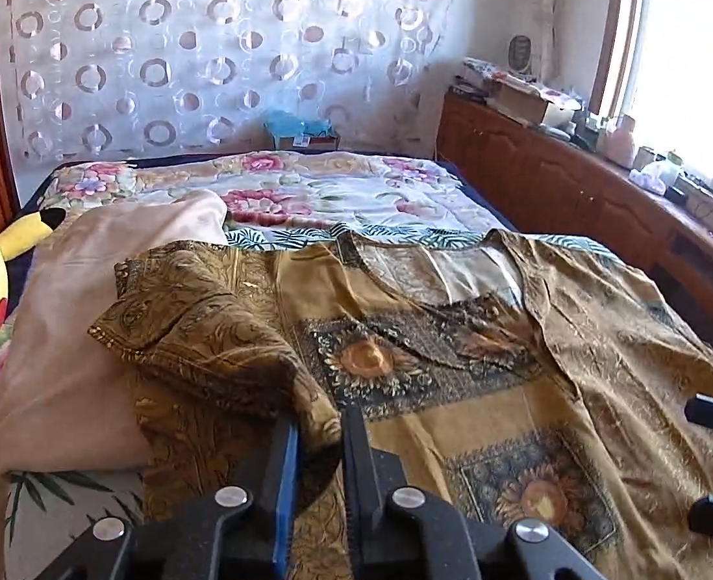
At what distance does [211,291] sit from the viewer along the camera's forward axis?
199mm

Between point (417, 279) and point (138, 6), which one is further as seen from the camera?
point (138, 6)

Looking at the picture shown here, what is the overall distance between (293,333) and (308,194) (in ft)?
3.069

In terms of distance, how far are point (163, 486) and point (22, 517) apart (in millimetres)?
89

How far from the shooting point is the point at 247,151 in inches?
75.11

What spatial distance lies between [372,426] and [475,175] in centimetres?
202.3

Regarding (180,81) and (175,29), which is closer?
(175,29)

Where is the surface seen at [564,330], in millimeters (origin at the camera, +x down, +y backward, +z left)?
(32, -316, -183)

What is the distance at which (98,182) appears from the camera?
0.985 metres

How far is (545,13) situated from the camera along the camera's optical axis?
1611 mm

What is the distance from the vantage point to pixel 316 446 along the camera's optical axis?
10.3cm

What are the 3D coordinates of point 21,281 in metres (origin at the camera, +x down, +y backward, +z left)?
(-0.031, -0.558, 0.623)

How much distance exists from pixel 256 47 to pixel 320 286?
181.2cm

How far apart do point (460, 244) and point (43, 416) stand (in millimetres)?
393

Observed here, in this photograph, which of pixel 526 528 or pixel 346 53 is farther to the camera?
pixel 346 53

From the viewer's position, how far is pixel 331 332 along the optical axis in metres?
0.271

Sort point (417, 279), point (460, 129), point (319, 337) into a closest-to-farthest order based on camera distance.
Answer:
1. point (319, 337)
2. point (417, 279)
3. point (460, 129)

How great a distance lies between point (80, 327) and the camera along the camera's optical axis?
0.207 meters

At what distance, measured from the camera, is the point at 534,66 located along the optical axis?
1.832 m

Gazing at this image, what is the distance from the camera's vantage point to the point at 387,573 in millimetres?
60

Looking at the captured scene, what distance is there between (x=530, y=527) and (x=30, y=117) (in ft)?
7.220

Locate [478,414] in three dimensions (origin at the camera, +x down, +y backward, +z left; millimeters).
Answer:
(76, -234, -78)

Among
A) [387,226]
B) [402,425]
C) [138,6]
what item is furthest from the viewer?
[138,6]
